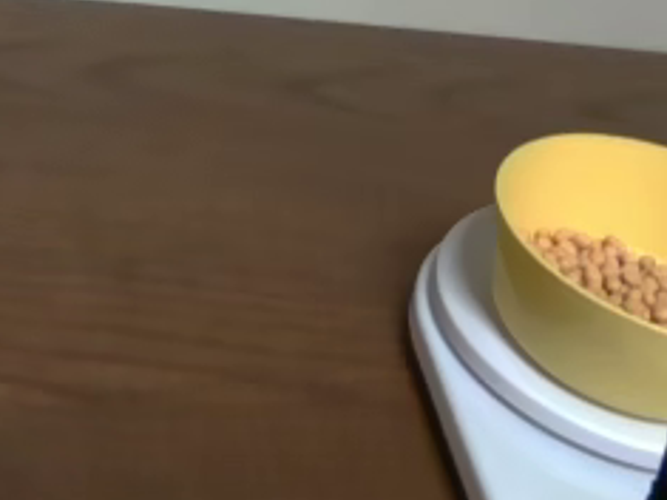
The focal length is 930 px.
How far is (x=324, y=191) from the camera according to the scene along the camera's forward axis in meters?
0.452

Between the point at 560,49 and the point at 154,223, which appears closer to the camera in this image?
the point at 154,223

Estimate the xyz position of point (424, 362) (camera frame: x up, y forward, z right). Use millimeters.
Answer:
(-40, 347, 32)

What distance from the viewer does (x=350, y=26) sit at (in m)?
0.627

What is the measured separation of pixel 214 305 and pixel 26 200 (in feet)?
0.329

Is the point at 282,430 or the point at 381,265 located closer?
the point at 282,430

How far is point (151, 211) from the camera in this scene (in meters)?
0.407

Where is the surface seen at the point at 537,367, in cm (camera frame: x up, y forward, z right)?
(-3.9, 32.3, 6.7)

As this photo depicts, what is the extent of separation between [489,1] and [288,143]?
0.251 metres

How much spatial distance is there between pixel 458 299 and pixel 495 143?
206mm

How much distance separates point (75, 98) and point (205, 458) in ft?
0.787

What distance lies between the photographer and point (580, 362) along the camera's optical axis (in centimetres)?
30.5

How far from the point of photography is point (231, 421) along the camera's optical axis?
32.1 centimetres

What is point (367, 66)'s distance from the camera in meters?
0.579

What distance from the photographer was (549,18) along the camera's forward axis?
676mm

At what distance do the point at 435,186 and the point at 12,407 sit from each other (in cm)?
25.0

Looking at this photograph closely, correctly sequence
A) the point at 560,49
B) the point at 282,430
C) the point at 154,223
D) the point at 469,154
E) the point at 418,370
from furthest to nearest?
the point at 560,49 > the point at 469,154 > the point at 154,223 > the point at 418,370 > the point at 282,430

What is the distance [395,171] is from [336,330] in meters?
0.135

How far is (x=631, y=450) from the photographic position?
12.27 inches

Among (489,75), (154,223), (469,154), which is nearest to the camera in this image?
(154,223)

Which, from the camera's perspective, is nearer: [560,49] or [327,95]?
[327,95]

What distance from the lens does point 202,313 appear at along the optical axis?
14.23 inches

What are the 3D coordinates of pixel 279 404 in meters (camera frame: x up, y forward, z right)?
(-0.054, 0.333, -0.020)
